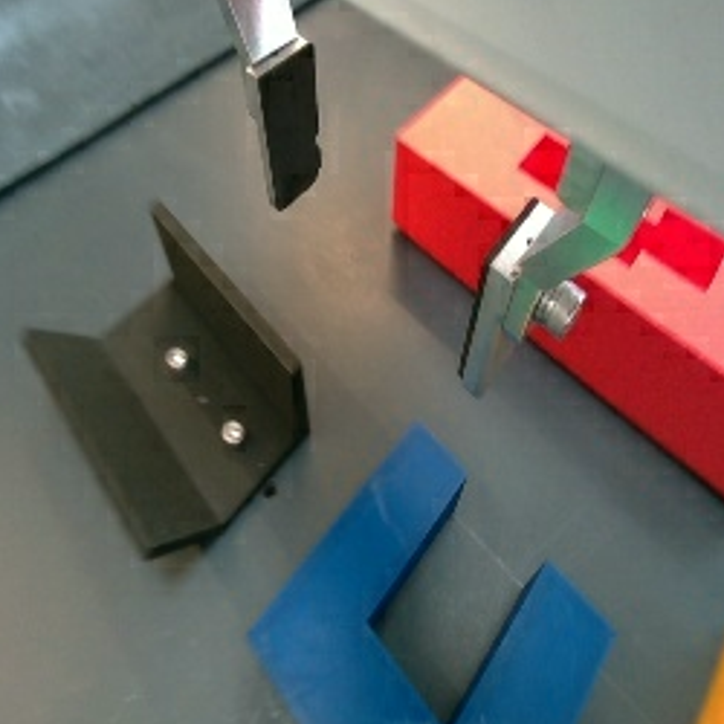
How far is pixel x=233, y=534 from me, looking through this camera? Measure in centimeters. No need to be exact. 22 cm
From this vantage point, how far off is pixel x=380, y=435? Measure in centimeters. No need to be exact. 24 cm
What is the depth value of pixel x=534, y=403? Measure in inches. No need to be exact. 10 in
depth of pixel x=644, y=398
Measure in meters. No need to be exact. 0.23 m
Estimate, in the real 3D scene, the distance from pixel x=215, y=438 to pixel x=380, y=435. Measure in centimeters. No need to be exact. 9 cm
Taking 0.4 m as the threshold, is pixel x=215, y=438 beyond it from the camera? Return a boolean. false
